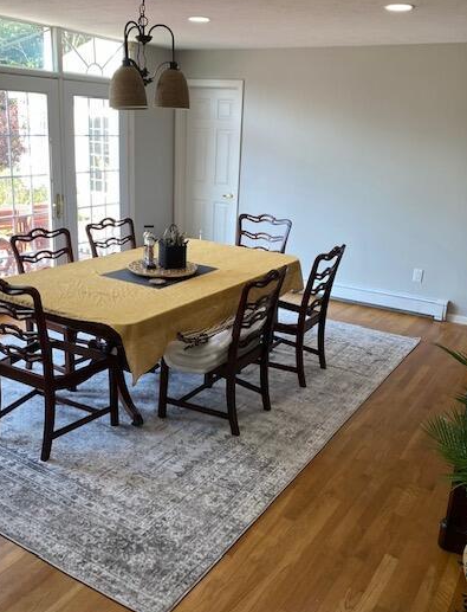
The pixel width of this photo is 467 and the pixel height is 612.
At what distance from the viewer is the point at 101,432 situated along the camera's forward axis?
10.5 ft

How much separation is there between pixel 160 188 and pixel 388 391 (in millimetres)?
3677

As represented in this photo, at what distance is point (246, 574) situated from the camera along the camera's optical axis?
227 centimetres

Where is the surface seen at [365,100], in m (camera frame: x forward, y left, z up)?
(5.41, -1.21, 1.88)

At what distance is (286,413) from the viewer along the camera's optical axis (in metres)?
3.52

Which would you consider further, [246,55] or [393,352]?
[246,55]

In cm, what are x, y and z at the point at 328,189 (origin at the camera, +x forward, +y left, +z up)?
(576, -92, 113)

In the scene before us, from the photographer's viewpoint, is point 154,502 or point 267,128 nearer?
point 154,502

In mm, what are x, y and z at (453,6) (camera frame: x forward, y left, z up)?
(3414, -1265, 1721)

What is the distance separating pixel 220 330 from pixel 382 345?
6.49ft

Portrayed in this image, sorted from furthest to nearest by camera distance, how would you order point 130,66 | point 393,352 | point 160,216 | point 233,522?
point 160,216 > point 393,352 > point 130,66 > point 233,522

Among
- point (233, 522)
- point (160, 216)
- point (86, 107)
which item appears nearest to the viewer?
point (233, 522)

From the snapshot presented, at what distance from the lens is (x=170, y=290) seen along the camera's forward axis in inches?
130

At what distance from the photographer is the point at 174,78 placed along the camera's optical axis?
3.18m

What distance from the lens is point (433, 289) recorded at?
5.48m

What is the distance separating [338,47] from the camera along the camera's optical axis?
17.7 feet

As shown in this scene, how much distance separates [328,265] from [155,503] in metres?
3.81

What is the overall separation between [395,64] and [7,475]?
179 inches

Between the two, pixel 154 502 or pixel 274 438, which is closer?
pixel 154 502

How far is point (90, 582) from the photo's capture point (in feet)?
7.12

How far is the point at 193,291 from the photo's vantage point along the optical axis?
331cm

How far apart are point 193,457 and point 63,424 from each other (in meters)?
0.78

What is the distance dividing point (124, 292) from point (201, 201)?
11.6ft
